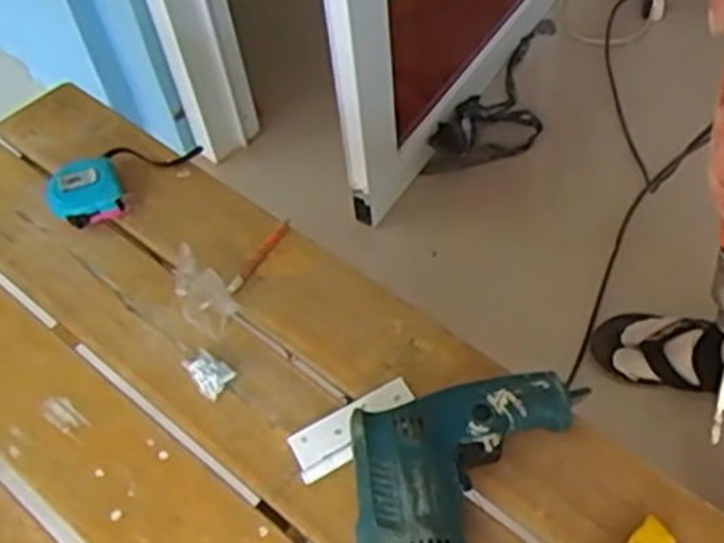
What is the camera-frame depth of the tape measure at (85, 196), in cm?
78.6
